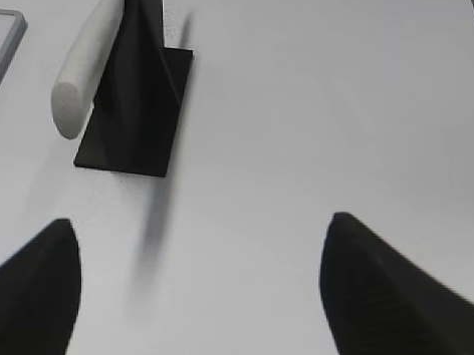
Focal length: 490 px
Check whether the end effector's approach axis comes within 4.2 centimetres of the pale handle.
=> No.
How much does the wrist need to advance for the fingertips to be even with the pale handle? No need to be exact.
=> 18 centimetres.
